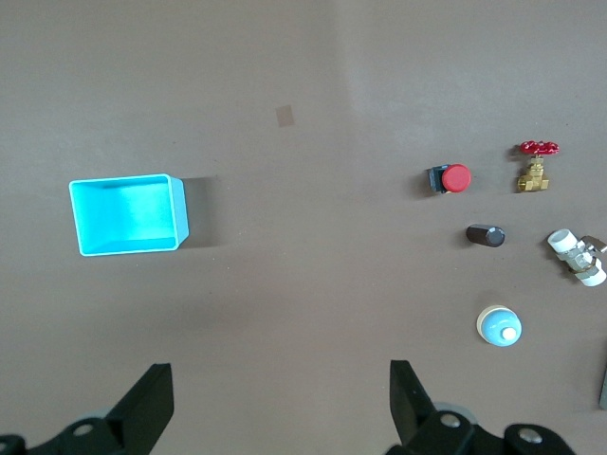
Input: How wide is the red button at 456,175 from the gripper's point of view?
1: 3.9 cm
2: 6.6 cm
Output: 1: 3.9 cm
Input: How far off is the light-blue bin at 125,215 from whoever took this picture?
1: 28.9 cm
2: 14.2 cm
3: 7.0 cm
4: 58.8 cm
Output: 4: 58.8 cm
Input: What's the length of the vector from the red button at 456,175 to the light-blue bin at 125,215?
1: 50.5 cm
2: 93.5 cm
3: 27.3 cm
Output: 1: 50.5 cm
